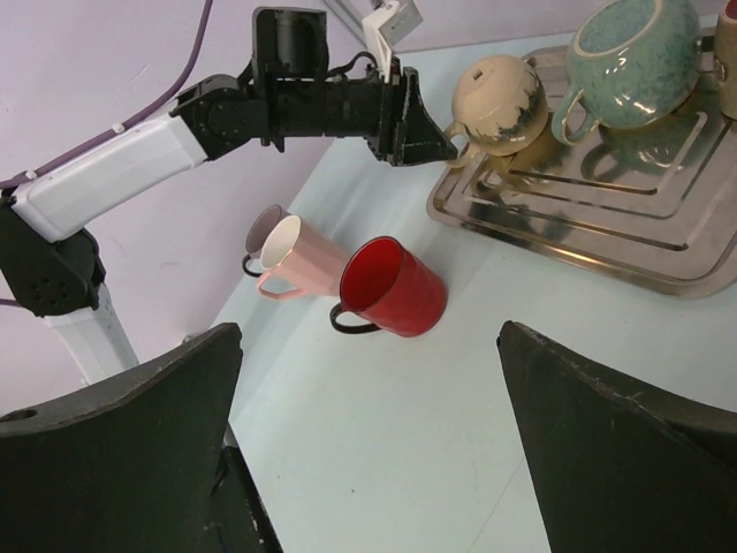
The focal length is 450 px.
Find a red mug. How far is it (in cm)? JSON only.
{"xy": [416, 300], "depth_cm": 46.3}
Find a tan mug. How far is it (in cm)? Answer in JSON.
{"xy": [500, 103], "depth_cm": 47.7}
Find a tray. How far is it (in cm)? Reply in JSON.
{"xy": [633, 206], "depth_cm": 39.5}
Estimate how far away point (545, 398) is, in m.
0.111
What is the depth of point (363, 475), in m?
0.468
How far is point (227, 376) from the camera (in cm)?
13.5
